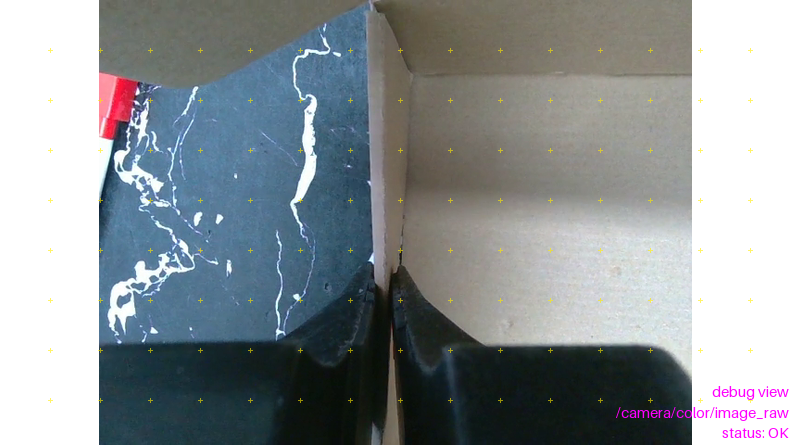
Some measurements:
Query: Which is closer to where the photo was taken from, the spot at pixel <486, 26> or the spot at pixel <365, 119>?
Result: spot at pixel <486, 26>
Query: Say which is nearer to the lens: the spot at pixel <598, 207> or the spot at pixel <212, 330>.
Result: spot at pixel <598, 207>
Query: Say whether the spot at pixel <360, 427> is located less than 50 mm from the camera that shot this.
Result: Nope.
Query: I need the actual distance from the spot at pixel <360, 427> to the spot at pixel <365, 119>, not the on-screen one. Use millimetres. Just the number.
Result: 134
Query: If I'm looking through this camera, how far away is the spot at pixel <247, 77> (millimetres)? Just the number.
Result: 183
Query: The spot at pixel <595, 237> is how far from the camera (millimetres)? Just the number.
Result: 159
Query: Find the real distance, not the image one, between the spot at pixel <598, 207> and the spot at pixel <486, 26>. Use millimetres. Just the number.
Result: 81
